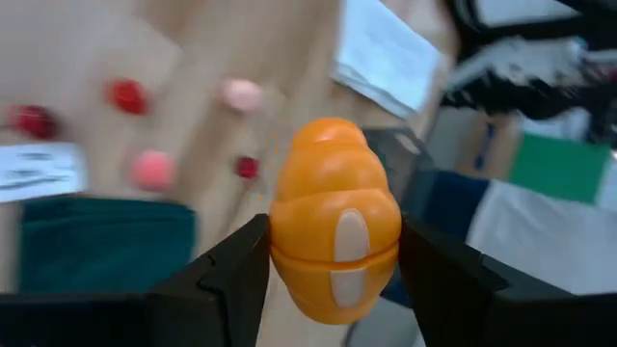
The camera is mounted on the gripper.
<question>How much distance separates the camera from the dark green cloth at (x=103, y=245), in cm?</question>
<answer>23.5</answer>
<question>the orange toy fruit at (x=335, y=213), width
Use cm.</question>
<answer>4.0</answer>
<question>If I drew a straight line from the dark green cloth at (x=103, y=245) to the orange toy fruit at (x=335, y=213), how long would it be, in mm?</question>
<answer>225</answer>
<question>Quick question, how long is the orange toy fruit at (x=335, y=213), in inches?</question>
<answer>2.6</answer>
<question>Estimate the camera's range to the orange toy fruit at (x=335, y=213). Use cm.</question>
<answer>8.7</answer>
